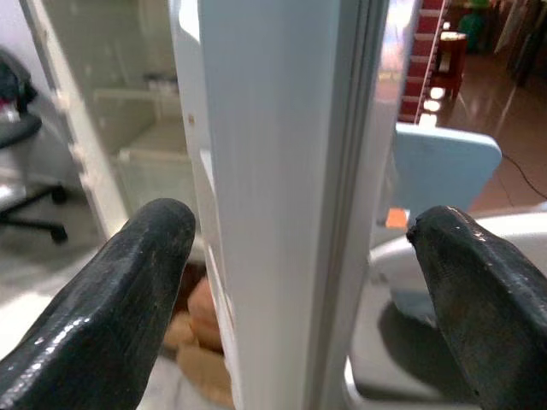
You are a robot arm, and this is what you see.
Depth estimate for the spot at (349, 40), please.
Answer: 19.9 cm
The fridge door @ (282, 172) closer than 49 cm to the lens? Answer yes or no.
Answer: Yes
How far apart, point to point, are the fridge door @ (282, 172) and the spot at (137, 225)?
Answer: 18.5 cm
How far from the camera would you say the spot at (125, 231) is?
Answer: 7.7 cm
Find out if the spot at (256, 373) is farther than 60 cm from the camera
Answer yes or no.
Answer: No
